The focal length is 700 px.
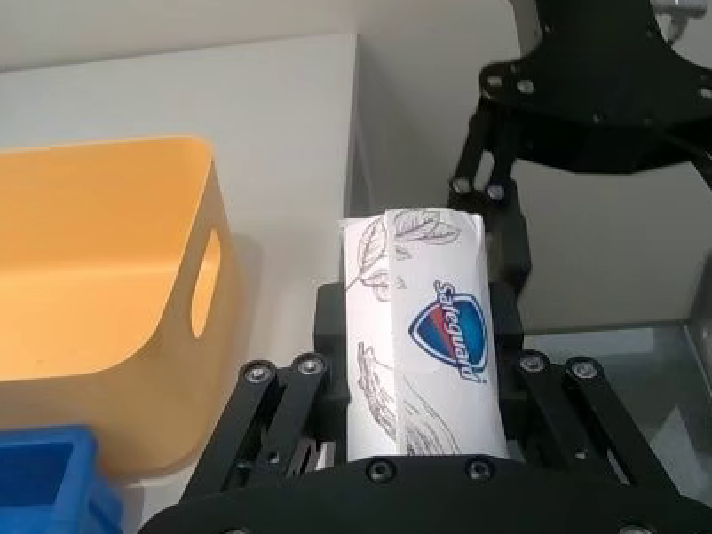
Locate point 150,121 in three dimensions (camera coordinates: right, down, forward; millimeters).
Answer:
(-211, -150, 722)

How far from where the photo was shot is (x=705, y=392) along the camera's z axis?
118.4 cm

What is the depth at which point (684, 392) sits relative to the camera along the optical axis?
118.8cm

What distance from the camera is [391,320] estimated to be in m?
0.147

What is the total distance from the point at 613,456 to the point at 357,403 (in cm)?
5.3

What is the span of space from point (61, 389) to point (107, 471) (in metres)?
0.093

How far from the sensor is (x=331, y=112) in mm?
684

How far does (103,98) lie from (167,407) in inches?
19.22

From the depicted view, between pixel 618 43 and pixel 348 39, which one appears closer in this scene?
pixel 618 43

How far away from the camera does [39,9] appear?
2.588 feet

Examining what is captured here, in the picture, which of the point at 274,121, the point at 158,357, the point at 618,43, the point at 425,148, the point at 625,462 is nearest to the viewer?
the point at 625,462

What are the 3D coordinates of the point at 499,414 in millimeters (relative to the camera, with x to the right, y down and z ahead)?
(31, 31, 148)

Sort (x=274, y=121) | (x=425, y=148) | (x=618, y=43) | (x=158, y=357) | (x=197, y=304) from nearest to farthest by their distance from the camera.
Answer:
1. (x=618, y=43)
2. (x=158, y=357)
3. (x=197, y=304)
4. (x=274, y=121)
5. (x=425, y=148)

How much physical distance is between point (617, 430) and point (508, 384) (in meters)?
0.024

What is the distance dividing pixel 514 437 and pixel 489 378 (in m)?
0.017

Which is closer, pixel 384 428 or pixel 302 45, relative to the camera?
pixel 384 428

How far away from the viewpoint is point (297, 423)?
5.66 inches

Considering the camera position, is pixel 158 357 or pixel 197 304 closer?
pixel 158 357

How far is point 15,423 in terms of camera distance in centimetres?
38.4

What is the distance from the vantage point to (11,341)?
21.03 inches

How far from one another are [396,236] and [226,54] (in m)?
0.698

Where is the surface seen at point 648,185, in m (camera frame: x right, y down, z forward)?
(0.401, -0.112, 0.930)

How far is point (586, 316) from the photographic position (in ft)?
3.700
